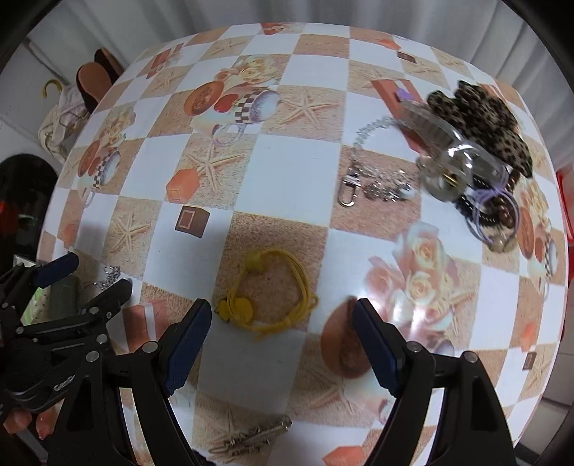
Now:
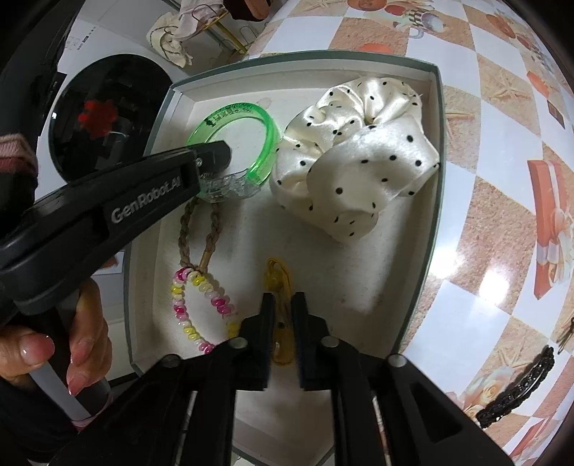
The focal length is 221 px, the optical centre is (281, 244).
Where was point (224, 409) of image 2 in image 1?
on the gripper
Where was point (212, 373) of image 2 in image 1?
on the gripper
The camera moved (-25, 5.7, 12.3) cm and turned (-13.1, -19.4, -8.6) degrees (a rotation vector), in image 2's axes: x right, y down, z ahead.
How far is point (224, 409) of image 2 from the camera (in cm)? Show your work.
In image 1: it moves with the camera, so can't triangulate
Depth: about 4.5 cm
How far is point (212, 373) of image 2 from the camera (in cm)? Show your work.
In image 1: it moves with the camera, so can't triangulate
Depth: about 5.9 cm
